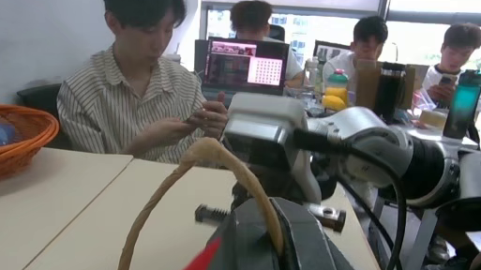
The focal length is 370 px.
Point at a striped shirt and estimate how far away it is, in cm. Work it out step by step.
Location: (103, 112)
Edges: (63, 129), (179, 65)
Apparent size = √((179 - 63)² + (129 - 65)²) = 132 px
Actual size ≈ 35.8 cm
Depth = focal length × actual size / apparent size = 370 × 35.8 / 132 = 100.3 cm
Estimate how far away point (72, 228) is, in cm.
49.6
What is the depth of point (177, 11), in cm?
89.7
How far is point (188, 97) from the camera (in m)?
1.042
